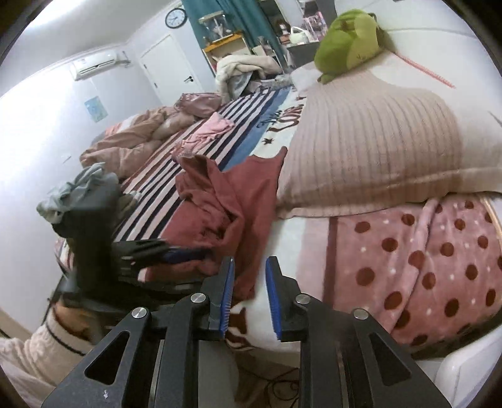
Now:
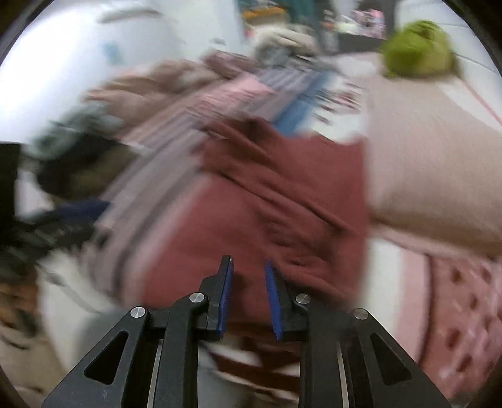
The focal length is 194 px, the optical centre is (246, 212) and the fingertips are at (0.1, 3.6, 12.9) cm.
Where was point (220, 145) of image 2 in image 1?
[186, 180]
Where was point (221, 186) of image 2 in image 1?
[187, 209]
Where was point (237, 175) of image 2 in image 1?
[193, 198]
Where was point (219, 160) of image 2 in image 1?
[186, 191]
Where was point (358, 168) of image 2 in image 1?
[277, 173]
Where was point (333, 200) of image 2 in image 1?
[250, 200]
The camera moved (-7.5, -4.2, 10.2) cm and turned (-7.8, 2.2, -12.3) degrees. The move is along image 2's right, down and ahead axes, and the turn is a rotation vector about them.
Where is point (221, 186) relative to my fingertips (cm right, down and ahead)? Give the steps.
In image 1: (187, 209)
Lens distortion: too large to triangulate
Depth ≈ 19.2 cm
Right of the camera = (x - centre x) × depth / focal length = (221 - 246) × 19.2 / 194 = -2.5 cm
Down from the camera = (y - centre y) × depth / focal length = (186 - 212) × 19.2 / 194 = -2.6 cm
Offset = (right, down, depth) - fingertips = (-2.5, -2.6, 19.2) - (0.1, 3.6, 12.9) = (-2.6, -6.2, 6.3) cm
If I closed now, would that point be between the fingertips? no
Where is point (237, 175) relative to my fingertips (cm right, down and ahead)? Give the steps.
In image 1: (193, 198)
Lens distortion: too large to triangulate
Depth ≈ 19.1 cm
Right of the camera = (x - centre x) × depth / focal length = (237 - 246) × 19.1 / 194 = -0.9 cm
Down from the camera = (y - centre y) × depth / focal length = (175 - 212) × 19.1 / 194 = -3.6 cm
Offset = (right, down, depth) - fingertips = (-0.9, -3.6, 19.1) - (0.1, 3.6, 12.9) = (-1.0, -7.2, 6.2) cm
If I closed now, would that point be between the fingertips? no
